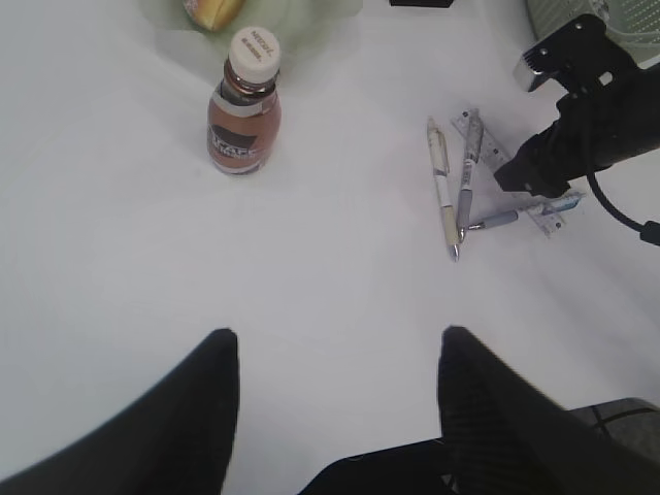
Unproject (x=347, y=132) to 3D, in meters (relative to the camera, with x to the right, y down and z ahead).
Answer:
(0.015, -0.098, 0.504)

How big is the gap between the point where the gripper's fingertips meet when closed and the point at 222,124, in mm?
297

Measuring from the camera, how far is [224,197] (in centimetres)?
46.0

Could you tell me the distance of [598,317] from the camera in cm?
52.3

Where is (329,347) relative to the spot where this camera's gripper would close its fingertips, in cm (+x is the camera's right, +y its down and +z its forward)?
(-0.4, 7.2, 33.1)

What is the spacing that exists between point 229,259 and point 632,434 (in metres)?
0.46

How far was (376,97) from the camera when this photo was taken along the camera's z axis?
0.52 m

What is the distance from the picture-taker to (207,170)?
46.1 cm

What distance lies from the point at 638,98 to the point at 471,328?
9.64 inches

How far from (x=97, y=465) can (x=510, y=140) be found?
1.788ft

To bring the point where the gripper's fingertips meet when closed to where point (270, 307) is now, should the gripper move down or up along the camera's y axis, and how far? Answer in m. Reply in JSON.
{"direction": "down", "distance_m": 0.037}

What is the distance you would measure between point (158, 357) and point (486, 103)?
1.360ft

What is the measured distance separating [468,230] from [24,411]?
41.3 centimetres

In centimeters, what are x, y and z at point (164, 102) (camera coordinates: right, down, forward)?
(-15.3, -11.7, 46.6)

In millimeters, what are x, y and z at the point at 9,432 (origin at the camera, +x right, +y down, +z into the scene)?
(-240, 151, 381)

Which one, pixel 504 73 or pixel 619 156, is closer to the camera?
pixel 619 156

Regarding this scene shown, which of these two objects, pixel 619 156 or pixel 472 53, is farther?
pixel 472 53

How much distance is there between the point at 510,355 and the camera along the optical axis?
491 mm

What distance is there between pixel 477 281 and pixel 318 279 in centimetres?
16.1

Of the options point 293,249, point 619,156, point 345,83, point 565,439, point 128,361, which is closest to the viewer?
point 565,439

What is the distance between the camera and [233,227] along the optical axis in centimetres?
45.5

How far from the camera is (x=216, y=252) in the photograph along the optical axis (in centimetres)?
44.7

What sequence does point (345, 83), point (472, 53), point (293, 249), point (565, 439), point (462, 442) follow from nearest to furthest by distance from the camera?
point (565, 439) → point (462, 442) → point (293, 249) → point (345, 83) → point (472, 53)

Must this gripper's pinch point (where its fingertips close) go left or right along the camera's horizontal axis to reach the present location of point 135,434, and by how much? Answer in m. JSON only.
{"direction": "left", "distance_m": 0.031}

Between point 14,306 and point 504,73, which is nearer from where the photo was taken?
point 14,306

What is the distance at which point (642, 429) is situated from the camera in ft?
1.79

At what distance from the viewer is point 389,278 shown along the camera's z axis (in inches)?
18.87
